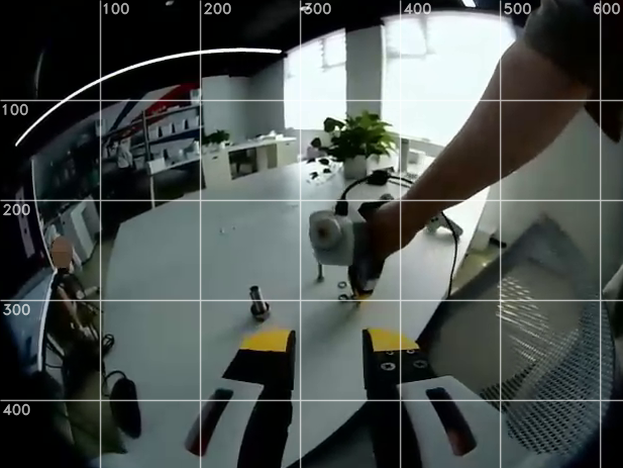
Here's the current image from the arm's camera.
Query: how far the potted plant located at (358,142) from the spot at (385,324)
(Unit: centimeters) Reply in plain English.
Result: The vector from the potted plant located at (358,142) to the spot at (385,324) has a length of 82.5 cm.
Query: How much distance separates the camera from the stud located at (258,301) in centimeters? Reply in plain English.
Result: The stud located at (258,301) is at a depth of 32.8 cm.
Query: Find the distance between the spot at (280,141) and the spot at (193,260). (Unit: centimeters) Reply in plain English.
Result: The distance from the spot at (280,141) to the spot at (193,260) is 308.6 cm.
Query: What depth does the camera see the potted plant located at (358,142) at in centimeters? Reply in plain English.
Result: The potted plant located at (358,142) lies at roughly 90.3 cm from the camera.
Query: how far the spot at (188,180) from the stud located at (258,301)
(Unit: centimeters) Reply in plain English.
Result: The segment joining the spot at (188,180) and the stud located at (258,301) has a length of 512.8 cm.
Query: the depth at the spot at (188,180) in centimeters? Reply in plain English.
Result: The estimated depth of the spot at (188,180) from the camera is 436.7 cm.
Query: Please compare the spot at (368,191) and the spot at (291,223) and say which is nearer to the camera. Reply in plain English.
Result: Of the spot at (368,191) and the spot at (291,223), the lower depth value goes to the spot at (291,223).
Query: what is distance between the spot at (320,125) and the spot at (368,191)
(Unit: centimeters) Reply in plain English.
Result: The vector from the spot at (320,125) to the spot at (368,191) has a length of 314.3 cm.
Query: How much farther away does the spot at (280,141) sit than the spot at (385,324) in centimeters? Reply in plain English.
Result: The additional distance from the camera to the spot at (280,141), beyond the spot at (385,324), is 284.9 cm.
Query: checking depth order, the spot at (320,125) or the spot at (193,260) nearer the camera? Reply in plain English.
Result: Checking the spot at (320,125) against the spot at (193,260), the one with less depth is the spot at (193,260).
